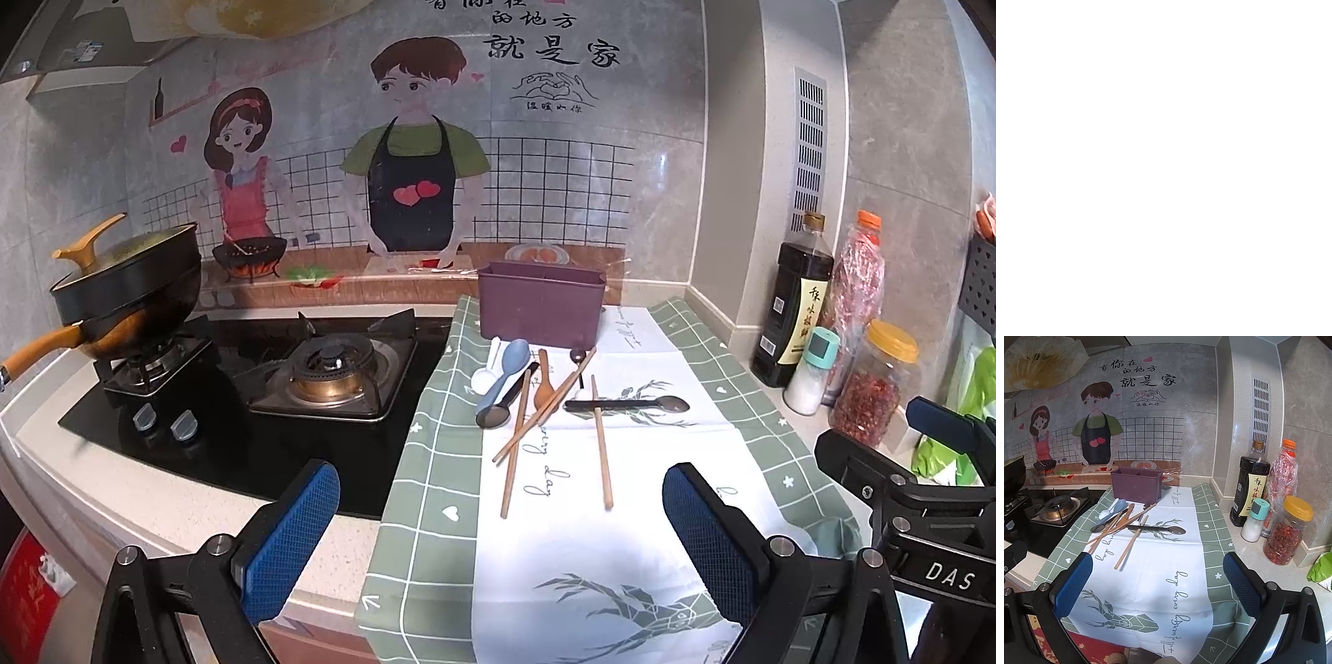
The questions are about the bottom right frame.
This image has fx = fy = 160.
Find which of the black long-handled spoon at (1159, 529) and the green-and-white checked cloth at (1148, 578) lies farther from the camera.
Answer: the black long-handled spoon
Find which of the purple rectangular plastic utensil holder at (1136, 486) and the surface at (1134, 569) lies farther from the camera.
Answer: the purple rectangular plastic utensil holder at (1136, 486)
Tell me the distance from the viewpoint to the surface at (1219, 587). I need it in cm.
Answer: 26 cm
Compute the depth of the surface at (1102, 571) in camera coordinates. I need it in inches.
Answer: 11 in
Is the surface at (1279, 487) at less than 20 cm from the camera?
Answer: no
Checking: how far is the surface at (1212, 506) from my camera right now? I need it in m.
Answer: 0.53 m
